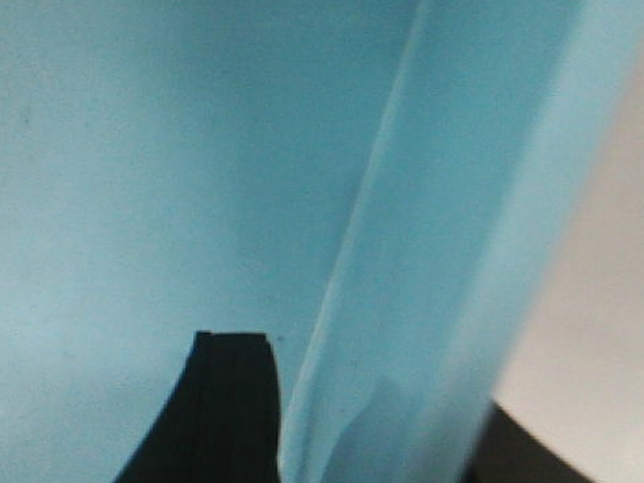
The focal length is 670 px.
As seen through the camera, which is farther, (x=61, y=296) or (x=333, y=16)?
(x=61, y=296)

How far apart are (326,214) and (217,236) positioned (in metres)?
0.031

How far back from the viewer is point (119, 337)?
0.609ft

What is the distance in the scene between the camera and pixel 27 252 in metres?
0.179

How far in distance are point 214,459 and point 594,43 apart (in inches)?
4.29

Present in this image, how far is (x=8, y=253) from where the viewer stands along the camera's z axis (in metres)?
0.179

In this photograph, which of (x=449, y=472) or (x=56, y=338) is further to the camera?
(x=56, y=338)

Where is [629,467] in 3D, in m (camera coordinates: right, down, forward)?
(0.103, 0.076, 0.231)

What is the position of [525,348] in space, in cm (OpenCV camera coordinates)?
(6.6, 3.5, 22.1)

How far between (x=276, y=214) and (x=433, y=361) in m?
0.095

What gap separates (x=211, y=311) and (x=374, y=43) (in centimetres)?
8.2

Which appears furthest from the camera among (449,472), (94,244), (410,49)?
(94,244)

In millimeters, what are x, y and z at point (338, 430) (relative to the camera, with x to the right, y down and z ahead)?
(3, 38, 138)

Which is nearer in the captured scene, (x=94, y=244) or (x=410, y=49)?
(x=410, y=49)

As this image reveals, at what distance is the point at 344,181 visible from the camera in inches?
6.57

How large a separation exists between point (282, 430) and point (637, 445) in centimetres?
12.4

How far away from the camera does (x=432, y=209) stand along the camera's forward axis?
11.4 centimetres

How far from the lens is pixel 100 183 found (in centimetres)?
17.3

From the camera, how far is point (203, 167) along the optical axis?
0.172 m

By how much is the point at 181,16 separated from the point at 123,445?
0.116 m

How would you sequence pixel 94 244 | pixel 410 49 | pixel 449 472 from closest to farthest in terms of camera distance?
pixel 449 472 < pixel 410 49 < pixel 94 244

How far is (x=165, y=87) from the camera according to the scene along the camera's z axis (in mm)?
166

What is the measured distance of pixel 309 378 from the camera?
17.7cm
